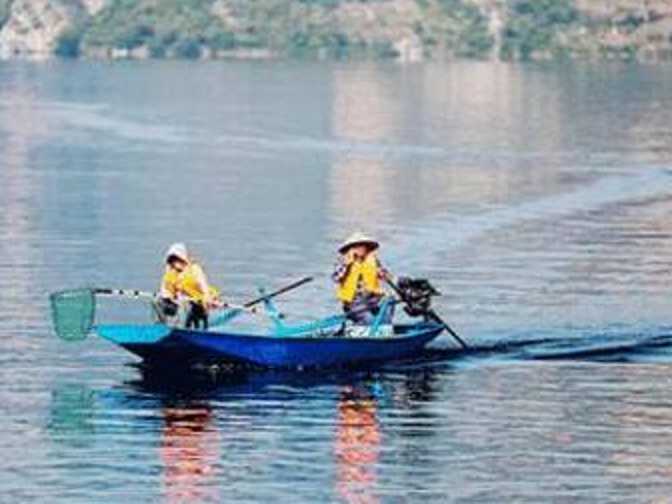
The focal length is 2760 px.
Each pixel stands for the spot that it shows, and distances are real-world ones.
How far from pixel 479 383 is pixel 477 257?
85.3 ft

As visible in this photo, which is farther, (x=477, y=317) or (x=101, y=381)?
(x=477, y=317)

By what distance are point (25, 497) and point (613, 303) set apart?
91.1 ft

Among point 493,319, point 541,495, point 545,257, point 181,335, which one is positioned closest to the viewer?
point 541,495

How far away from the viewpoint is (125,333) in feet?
169

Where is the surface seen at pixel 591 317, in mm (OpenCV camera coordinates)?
(5860, 1495, 63802)

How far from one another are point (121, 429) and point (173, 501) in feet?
22.6

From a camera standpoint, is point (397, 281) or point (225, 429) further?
point (397, 281)

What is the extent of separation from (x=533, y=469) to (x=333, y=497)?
412cm

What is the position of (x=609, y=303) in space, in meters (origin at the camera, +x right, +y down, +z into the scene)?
(6.56, 1.23, 66.71)

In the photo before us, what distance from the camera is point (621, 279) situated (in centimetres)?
7250

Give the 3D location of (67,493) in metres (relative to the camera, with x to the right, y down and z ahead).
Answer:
(-4.08, 3.66, 41.74)

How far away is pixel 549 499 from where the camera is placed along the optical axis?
1639 inches

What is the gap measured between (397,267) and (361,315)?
2234 centimetres

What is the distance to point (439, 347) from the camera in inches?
2269

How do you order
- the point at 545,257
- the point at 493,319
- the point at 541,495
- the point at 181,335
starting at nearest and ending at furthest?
1. the point at 541,495
2. the point at 181,335
3. the point at 493,319
4. the point at 545,257

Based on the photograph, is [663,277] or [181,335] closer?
[181,335]

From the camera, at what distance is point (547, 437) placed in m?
47.2

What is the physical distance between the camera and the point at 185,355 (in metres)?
52.2

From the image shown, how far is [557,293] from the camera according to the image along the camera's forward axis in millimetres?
68853

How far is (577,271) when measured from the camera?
74650 millimetres

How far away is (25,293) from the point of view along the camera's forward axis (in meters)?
68.9

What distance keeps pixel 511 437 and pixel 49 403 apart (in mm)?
8918
